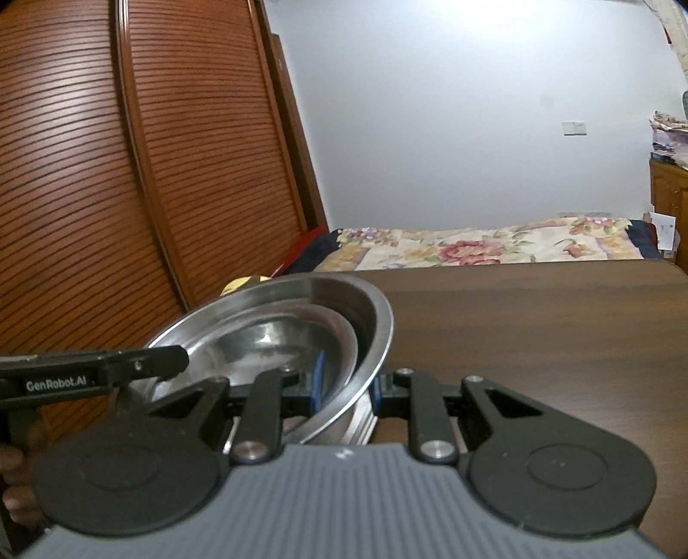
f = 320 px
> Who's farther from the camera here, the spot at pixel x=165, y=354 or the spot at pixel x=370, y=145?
spot at pixel x=370, y=145
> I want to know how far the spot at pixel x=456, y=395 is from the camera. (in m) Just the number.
0.09
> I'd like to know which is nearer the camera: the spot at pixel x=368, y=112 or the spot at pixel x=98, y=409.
spot at pixel x=98, y=409
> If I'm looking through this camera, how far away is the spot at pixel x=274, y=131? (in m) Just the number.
1.22
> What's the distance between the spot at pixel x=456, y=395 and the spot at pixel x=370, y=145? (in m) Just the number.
2.20
